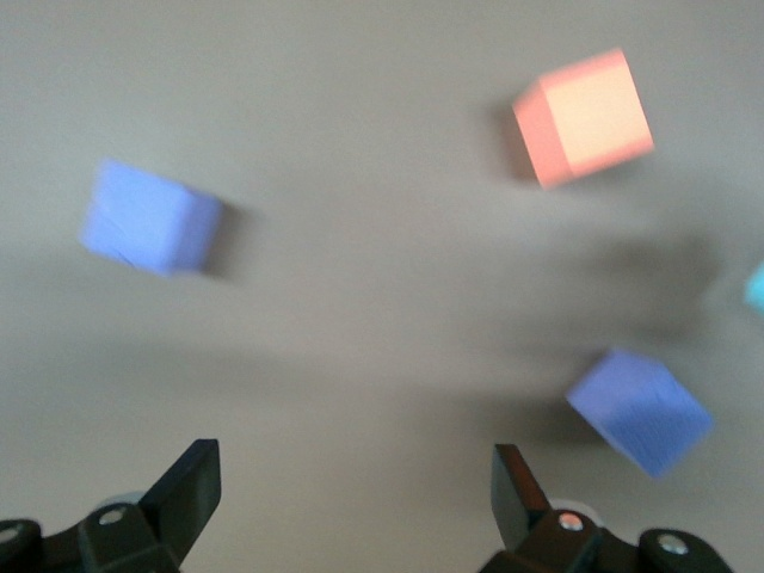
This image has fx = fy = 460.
Should an alarm that triggers when the pink block at (581, 122) is left of the gripper in the camera view stay silent?
A) no
B) yes
B
Is the gripper's right side, from the camera's view, the side facing the pink block at (581, 122)?
A) yes
B) no
A
Picture a shutter sliding down over the image from the top. Which gets covered first: the light blue block at (629, 396) or the pink block at (581, 122)?
A) the pink block
B) the light blue block
A
